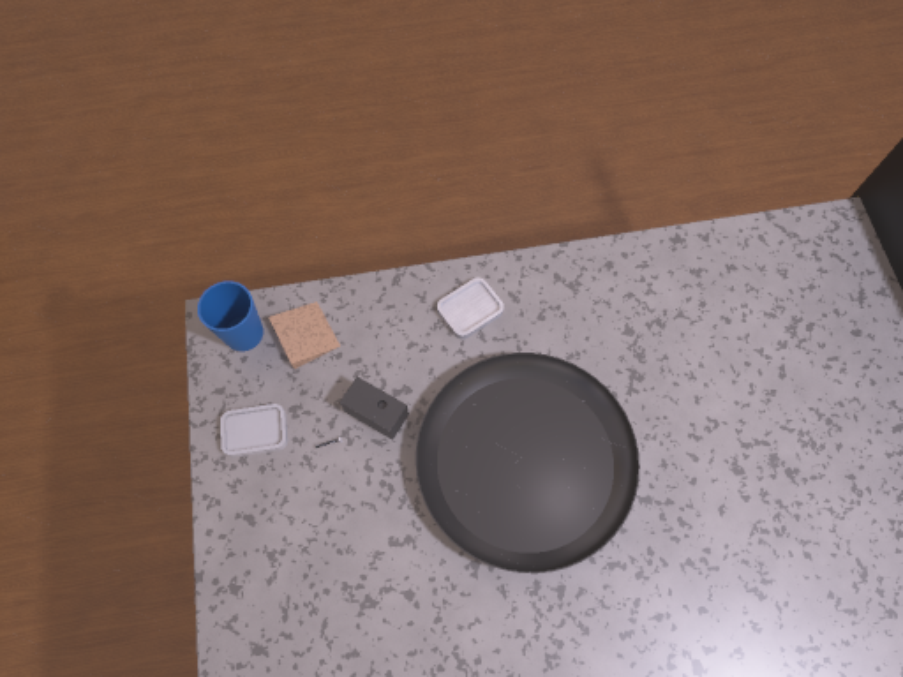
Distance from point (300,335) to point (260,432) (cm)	12.7 centimeters
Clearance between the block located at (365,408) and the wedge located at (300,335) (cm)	5.9 centimeters
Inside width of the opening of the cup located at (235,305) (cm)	5.8 centimeters
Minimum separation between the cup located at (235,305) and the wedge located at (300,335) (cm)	1.0 centimeters
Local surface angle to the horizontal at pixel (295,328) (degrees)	16 degrees
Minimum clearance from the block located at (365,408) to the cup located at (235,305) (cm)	13.6 centimeters
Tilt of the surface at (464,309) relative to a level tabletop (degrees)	0 degrees
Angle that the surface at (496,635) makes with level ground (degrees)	0 degrees
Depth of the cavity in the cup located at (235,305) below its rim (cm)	7.8 centimeters
